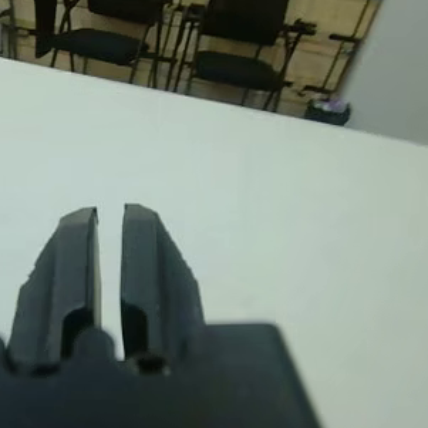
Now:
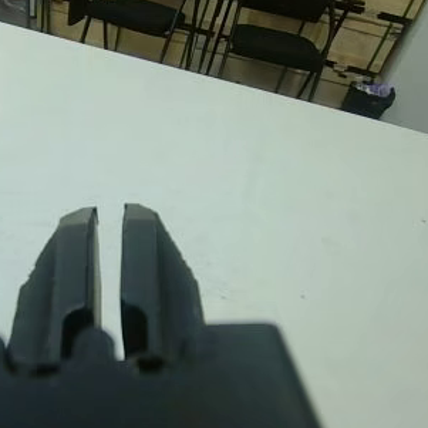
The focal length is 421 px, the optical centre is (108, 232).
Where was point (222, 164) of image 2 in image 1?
[210, 177]
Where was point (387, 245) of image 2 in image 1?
[379, 245]
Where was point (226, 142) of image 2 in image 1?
[211, 157]
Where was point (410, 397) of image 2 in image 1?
out of view
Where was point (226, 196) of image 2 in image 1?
[219, 208]
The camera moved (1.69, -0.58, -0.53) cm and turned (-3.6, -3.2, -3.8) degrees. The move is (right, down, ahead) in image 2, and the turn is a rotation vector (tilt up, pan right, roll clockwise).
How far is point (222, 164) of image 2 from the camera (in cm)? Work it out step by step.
Same point in image 1: (210, 177)
Lens distortion: small
With the camera's turn undone = (210, 177) rotated by (3.6, 3.2, 3.8) degrees = (241, 157)
Parallax in x = 241 - 222 = 19 px
Pixels from centre = 241 - 108 = 133 px
Depth = (focal length × move right - pixels from centre × move ahead) / parallax = (421 × 1.69 - 133 × (-0.53)) / 19 = (711.49 - (-70.49)) / 19 = 781.98 / 19 = 41.2 cm
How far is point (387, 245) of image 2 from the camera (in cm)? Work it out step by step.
Same point in image 1: (379, 245)
Lens distortion: small
With the camera's turn undone = (379, 245) rotated by (3.6, 3.2, 3.8) degrees = (412, 238)
Parallax in x = 412 - 387 = 25 px
Pixels from centre = 412 - 108 = 304 px
Depth = (focal length × move right - pixels from centre × move ahead) / parallax = (421 × 1.69 - 304 × (-0.53)) / 25 = (711.49 - (-161.12)) / 25 = 872.61 / 25 = 34.9 cm
